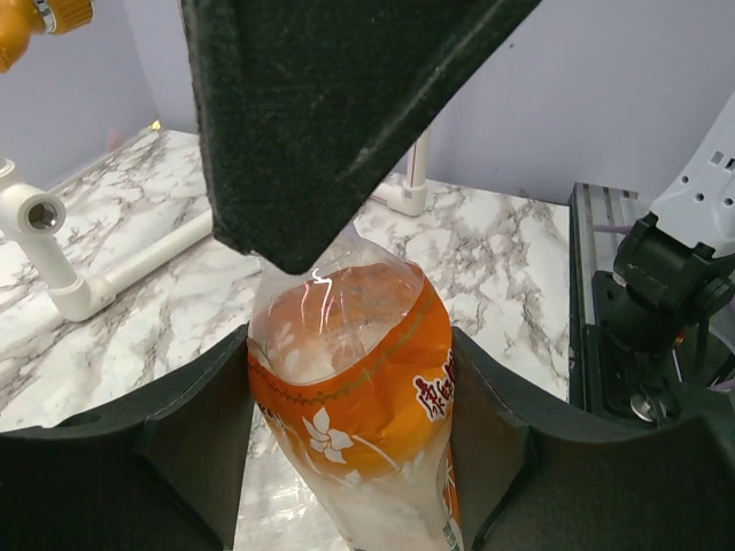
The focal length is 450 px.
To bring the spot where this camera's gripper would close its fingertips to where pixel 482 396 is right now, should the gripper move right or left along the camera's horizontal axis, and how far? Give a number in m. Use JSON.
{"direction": "right", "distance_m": 0.029}

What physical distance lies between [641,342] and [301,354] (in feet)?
1.43

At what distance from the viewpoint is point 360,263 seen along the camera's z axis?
11.8cm

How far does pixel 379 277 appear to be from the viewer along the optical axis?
11.8 cm

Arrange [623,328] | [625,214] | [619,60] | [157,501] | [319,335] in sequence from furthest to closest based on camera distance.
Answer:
[625,214]
[619,60]
[623,328]
[319,335]
[157,501]

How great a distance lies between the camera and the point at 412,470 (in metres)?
0.11

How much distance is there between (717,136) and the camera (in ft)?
1.07

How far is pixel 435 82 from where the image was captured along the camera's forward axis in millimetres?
50

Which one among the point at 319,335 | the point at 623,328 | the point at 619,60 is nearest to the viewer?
the point at 319,335

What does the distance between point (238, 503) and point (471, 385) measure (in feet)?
0.24

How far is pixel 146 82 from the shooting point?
0.79 meters

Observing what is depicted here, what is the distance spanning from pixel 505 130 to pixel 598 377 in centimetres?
40.0

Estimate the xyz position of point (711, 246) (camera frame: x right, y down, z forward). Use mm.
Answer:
(262, -27, 343)

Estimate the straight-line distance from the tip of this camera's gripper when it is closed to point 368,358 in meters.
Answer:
0.04

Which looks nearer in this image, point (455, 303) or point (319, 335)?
point (319, 335)

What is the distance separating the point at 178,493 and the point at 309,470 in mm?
40

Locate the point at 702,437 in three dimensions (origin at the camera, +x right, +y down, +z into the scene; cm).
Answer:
(2.7, 1.3, 3.6)

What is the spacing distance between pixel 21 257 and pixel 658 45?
0.82 meters

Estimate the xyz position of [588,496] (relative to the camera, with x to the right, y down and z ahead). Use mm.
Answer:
(26, 26, 54)

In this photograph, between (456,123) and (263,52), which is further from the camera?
(456,123)

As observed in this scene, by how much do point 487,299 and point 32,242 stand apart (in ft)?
1.46

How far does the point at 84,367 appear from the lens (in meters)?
0.42

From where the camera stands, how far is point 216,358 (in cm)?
11.3

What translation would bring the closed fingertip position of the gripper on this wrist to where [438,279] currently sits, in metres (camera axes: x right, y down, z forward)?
(0.086, -0.021, 0.387)

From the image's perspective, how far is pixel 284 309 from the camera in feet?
0.37

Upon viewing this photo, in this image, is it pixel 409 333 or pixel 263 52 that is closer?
pixel 263 52

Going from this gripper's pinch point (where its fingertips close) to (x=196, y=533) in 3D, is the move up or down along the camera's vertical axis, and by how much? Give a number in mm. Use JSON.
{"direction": "down", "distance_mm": 34}
